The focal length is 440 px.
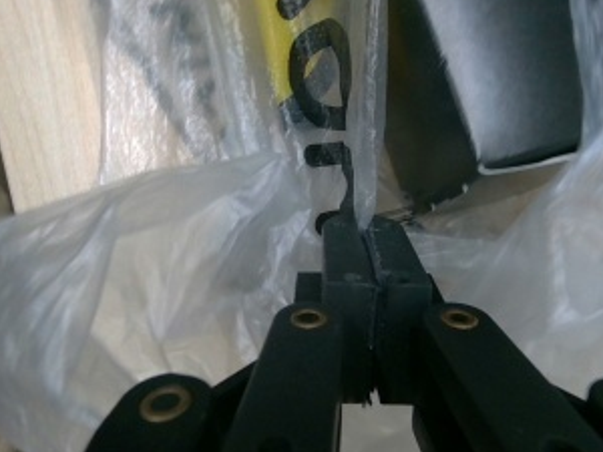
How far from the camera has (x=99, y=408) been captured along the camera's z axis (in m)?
0.110

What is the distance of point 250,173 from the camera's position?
12.2 centimetres

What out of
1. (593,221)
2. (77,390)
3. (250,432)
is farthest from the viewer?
(593,221)

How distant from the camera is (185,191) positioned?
0.121m

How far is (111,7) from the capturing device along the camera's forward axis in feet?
0.466

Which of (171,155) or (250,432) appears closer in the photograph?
(250,432)

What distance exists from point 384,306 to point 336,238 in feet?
0.072

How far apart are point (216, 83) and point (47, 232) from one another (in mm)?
61

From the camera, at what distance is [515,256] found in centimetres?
12.8

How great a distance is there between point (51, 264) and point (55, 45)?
0.072 metres

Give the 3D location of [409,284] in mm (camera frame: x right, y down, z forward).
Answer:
(19, 10, 76)

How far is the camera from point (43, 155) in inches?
5.38

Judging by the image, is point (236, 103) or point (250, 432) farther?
point (236, 103)

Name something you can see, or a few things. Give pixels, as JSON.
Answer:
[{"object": "grey box", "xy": [499, 73]}]

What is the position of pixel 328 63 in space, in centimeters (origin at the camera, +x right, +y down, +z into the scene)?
(0.7, -4.3, 11.6)

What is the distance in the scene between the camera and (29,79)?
0.459 ft

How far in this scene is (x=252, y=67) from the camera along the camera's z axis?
124 mm
